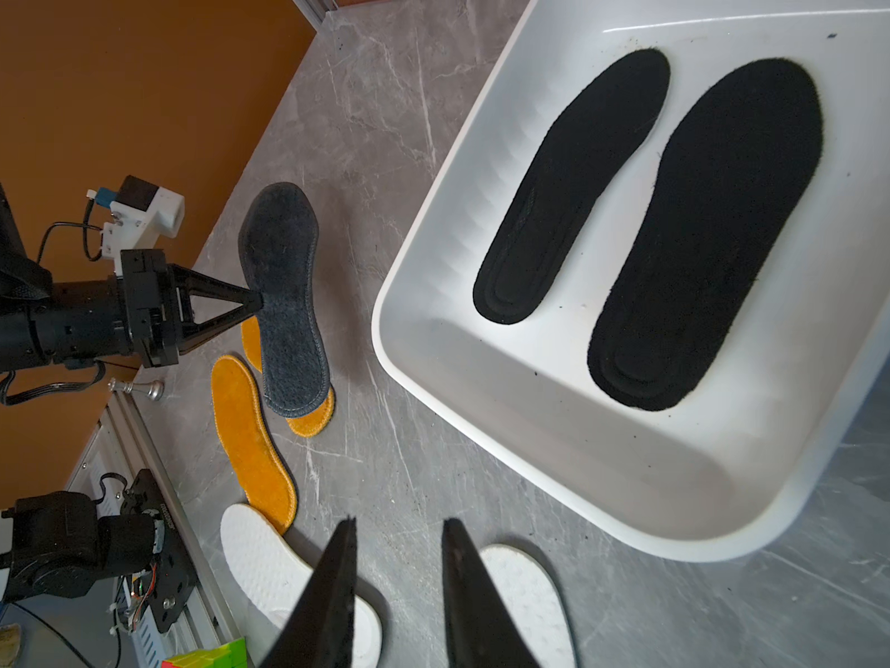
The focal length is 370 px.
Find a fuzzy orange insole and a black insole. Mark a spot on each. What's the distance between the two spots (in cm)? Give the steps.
Fuzzy orange insole: pixel (260, 469), depth ≈ 40.8 cm
Black insole: pixel (741, 154), depth ≈ 24.4 cm
Gap in the image plane ≈ 45.1 cm
Depth gap = 40.8 − 24.4 = 16.4 cm
Straight-line distance = √(gap in the image plane² + depth gap²) = √(45.1² + 16.4²) = 48.0 cm
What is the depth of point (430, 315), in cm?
33.0
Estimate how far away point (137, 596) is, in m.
0.46
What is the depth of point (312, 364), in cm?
32.4
